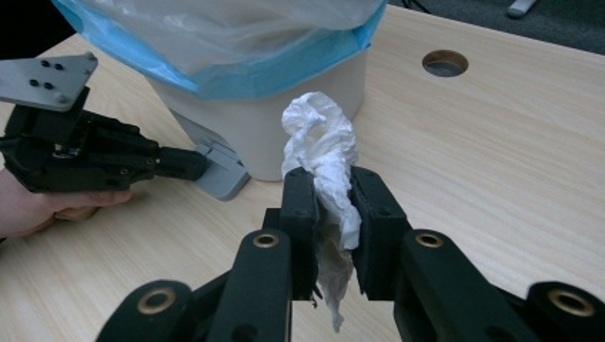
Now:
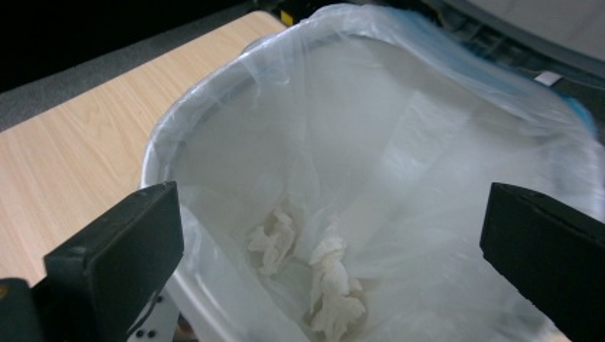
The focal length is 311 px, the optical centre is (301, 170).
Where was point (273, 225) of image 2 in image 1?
hidden
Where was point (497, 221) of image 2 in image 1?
on the gripper
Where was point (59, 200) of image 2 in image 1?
hidden
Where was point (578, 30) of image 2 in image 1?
out of view
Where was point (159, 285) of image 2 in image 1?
on the gripper
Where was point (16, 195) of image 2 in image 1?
out of view
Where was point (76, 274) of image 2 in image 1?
on the gripper
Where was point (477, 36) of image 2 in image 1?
out of view
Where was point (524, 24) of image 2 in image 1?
out of view
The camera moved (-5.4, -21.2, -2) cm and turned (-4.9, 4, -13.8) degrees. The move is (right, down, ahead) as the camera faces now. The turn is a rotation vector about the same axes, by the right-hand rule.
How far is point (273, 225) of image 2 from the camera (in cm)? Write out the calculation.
Same point in image 1: hidden, so can't triangulate
Estimated depth ≈ 32.4 cm
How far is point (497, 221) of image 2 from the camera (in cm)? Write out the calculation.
Same point in image 1: it moves with the camera, so can't triangulate
Estimated depth ≈ 8.2 cm
